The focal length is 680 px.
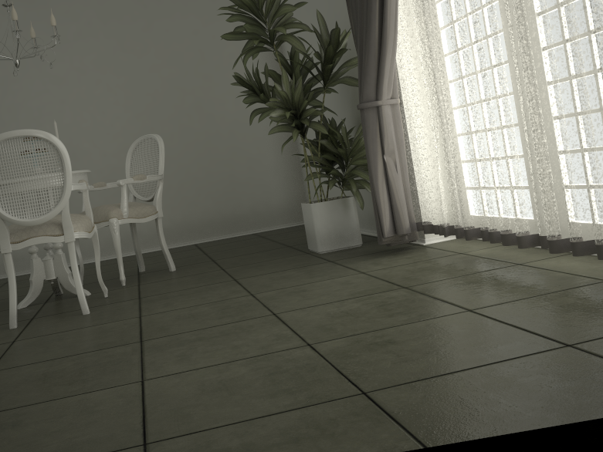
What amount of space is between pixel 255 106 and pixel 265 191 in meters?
0.91

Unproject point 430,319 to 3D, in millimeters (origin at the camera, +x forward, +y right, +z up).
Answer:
(2536, 465, -337)

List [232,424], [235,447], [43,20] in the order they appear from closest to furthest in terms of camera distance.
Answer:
1. [235,447]
2. [232,424]
3. [43,20]

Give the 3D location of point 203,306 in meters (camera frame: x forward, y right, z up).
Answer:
(3.48, -0.50, -0.41)

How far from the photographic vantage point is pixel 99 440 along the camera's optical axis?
1.81 meters

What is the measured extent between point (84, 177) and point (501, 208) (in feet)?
8.83

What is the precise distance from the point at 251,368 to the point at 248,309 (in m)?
0.97

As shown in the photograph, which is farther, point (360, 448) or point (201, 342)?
point (201, 342)

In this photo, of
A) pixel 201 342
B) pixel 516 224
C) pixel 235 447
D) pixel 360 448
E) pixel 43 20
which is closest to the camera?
pixel 360 448

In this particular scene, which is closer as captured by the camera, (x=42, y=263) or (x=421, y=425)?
(x=421, y=425)

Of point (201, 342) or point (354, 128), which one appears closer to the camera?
point (201, 342)

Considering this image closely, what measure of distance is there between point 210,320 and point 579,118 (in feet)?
5.77

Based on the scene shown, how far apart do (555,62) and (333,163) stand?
257cm

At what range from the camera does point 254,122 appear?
717 centimetres

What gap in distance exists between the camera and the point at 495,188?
10.7 ft

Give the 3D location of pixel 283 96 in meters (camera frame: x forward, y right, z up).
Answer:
(4.57, -0.12, 0.88)

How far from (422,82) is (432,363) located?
7.50ft

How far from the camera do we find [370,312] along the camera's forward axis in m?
2.79

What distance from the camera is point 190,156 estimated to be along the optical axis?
23.0 feet

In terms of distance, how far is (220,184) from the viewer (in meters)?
7.12

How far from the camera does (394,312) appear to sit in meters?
2.73

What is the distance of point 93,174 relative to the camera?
6801mm

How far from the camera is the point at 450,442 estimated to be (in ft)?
4.92
